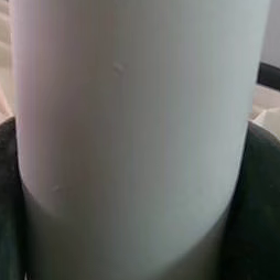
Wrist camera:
- how far away is the leg at x=142, y=51 from the camera in this shot
Report lengths in inches. Answer in JSON.
- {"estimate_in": 2.2}
- Measure how far the surface at x=211, y=238 and the leg at x=142, y=51 are from each other. Report lengths in inches. Answer in JSON.
- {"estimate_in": 1.3}
- What depth would a depth sensor at the camera report for the surface at x=37, y=247, in inches? Answer in JSON.
- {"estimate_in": 2.8}
- How far is the surface at x=262, y=139 from me, looking through this camera, in inches? Answer in JSON.
- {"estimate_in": 3.0}
- Please report the distance between the lens and the surface at x=86, y=216. Report lengths in inches. Answer in JSON.
- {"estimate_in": 2.5}
- how far away is the surface at x=37, y=247 from the surface at x=163, y=187
Report lengths in inches. Answer in JSON.
- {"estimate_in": 0.9}
- Work out how far the surface at x=211, y=238 is from the camera's viewpoint. Report lengths in inches. Answer in JSON.
- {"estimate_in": 2.8}
- How much distance separates the camera from the surface at x=163, y=187, in inches? Answer in JSON.
- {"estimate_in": 2.4}
